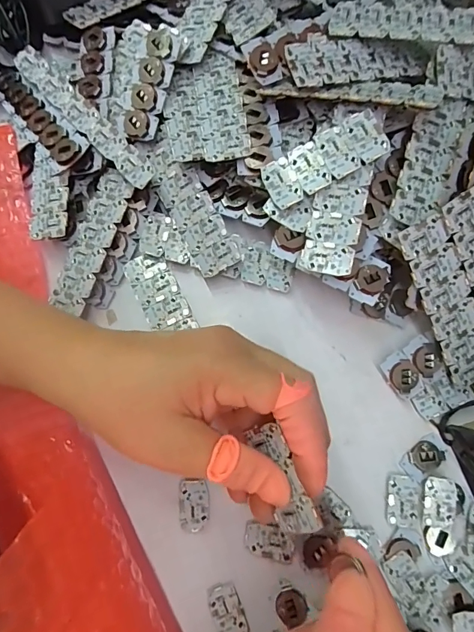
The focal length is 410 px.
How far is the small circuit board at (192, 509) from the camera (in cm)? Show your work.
Edge pixels: (194, 479), (194, 533)
True size ≈ 3.3 cm
Apparent size = 533 − 479 = 54 px
Distance from the camera = focal length × true size / apparent size = 410 × 3.3 / 54 = 25.1 cm
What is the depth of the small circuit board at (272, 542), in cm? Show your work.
Edge pixels: (244, 534), (294, 548)
True size ≈ 3.2 cm
Apparent size = √((294 − 244)² + (548 − 534)²) = 52 px
Distance from the camera = focal length × true size / apparent size = 410 × 3.2 / 52 = 25.2 cm
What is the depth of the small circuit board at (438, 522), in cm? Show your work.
Edge pixels: (441, 477), (436, 557)
True size ≈ 4.8 cm
Apparent size = √((441 − 436)² + (557 − 477)²) = 80 px
Distance from the camera = focal length × true size / apparent size = 410 × 4.8 / 80 = 24.6 cm
